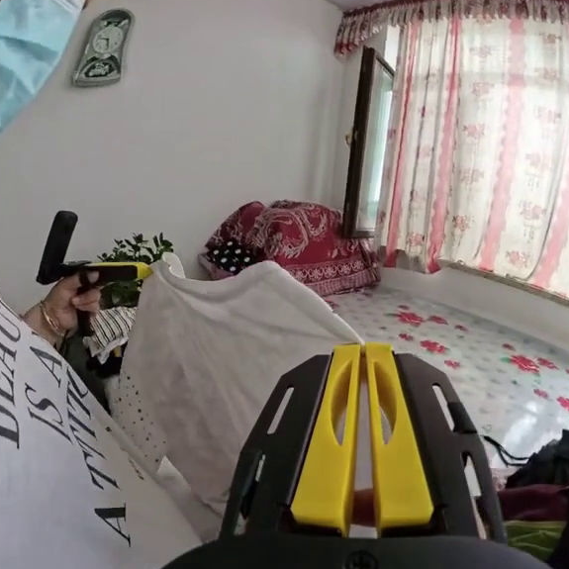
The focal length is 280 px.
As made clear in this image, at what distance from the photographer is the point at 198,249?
7.768 ft

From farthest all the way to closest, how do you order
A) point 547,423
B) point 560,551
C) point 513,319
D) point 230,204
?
point 230,204
point 513,319
point 547,423
point 560,551

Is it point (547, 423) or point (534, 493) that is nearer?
point (534, 493)

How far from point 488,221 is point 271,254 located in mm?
1722

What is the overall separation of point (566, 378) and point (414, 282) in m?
1.55

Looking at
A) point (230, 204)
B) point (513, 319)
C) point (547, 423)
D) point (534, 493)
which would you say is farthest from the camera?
point (230, 204)

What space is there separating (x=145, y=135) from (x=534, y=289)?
3.17 metres

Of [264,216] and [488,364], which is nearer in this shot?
[488,364]

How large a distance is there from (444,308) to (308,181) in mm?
1774

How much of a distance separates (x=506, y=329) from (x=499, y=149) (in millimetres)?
1483

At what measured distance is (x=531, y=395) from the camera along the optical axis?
1036 mm

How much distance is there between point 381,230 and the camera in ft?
8.11

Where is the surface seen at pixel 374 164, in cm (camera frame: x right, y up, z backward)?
(76.5, 113.3, -240.8)

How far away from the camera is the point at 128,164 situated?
6.167ft

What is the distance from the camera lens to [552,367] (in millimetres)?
1286

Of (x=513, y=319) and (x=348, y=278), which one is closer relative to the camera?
(x=513, y=319)

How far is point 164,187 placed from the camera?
82.34 inches

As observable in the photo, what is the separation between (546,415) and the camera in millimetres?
877

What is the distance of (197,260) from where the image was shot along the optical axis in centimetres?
237.6

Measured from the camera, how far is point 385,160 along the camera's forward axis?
2.31 metres

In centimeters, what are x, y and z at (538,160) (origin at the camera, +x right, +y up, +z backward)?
(178.6, 108.6, -144.6)

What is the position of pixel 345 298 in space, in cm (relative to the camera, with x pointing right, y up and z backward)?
(52.0, -11.0, -234.7)

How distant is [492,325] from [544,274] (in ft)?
2.03
